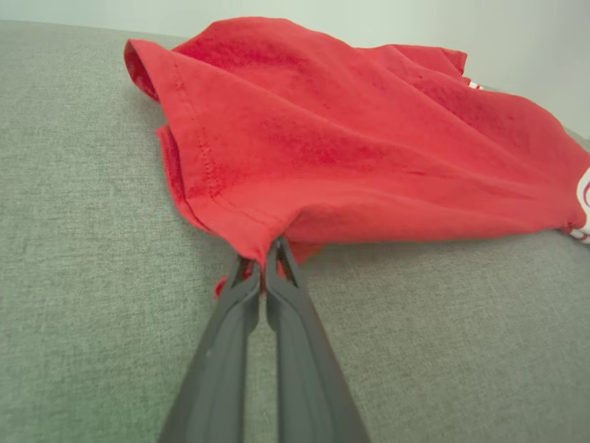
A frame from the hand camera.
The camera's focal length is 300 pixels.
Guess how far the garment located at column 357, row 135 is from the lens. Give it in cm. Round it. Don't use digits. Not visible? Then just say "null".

Twenty centimetres

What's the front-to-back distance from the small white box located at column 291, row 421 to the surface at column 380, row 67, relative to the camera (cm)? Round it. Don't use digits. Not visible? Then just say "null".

null

